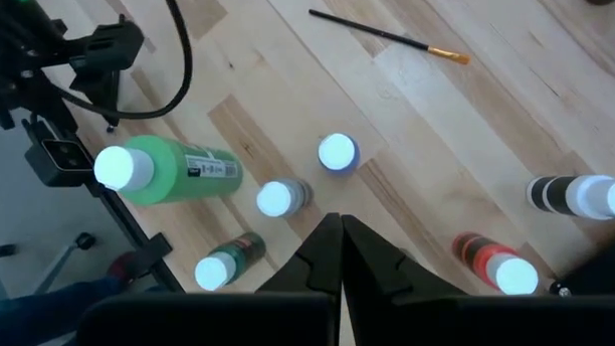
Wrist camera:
A string stretched from point (250, 266) to point (442, 66) would measure 27.4 centimetres.
Point (329, 33) lies at roughly 34.8 centimetres from the camera.
Relative to the camera, point (442, 66) sits at a depth of 32.8 centimetres.
Point (446, 50) lies at a distance from point (463, 128) of about 8.1 centimetres.
Point (7, 169) lies at roughly 138.7 centimetres from the camera.
Between point (329, 33) and point (22, 16), the distance is 26.6 centimetres.
